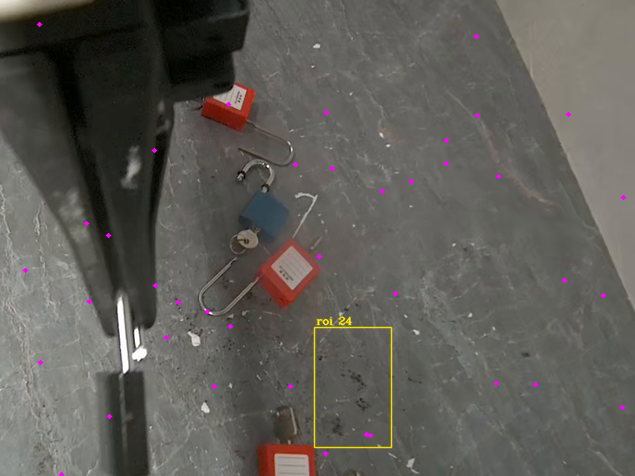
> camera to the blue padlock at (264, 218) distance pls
419 millimetres
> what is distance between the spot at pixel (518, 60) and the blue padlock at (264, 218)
500 millimetres
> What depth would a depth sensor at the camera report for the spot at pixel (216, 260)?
393 millimetres
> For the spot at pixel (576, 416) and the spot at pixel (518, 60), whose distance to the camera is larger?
the spot at pixel (518, 60)
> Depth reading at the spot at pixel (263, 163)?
460 millimetres
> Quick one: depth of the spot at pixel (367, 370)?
419 millimetres
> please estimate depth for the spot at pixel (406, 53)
649 millimetres
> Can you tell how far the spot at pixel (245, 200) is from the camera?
435 millimetres
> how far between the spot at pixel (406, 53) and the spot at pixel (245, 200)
333 millimetres
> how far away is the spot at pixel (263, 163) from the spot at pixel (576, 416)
379 millimetres
